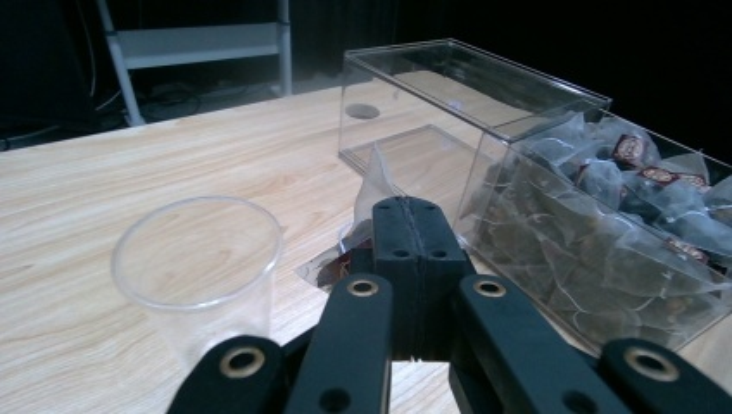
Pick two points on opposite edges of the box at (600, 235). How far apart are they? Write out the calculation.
Physical span ≈ 15.8 cm
Edges: (561, 325), (648, 131)
Span in pixels = sqrt((648 - 561)^2 + (325 - 131)^2) = 213 px
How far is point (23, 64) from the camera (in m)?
1.219
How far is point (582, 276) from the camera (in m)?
0.240
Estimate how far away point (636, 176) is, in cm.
25.4
